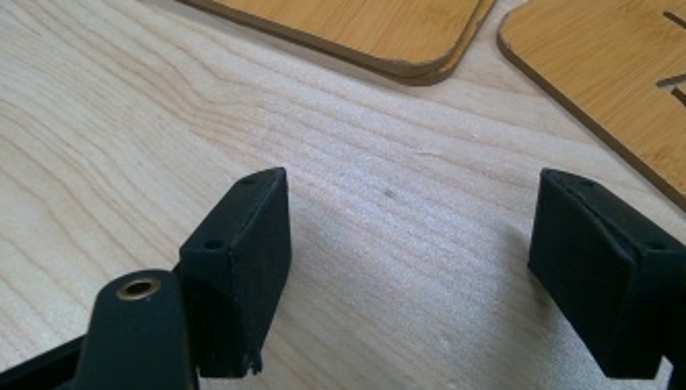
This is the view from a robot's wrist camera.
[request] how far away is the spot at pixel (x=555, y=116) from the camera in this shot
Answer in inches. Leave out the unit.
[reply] 4.9
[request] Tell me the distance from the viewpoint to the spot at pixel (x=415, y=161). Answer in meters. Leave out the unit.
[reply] 0.122
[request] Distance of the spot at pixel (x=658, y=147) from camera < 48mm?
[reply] no
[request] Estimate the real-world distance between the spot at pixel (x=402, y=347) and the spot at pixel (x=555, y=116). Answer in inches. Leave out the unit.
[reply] 3.1
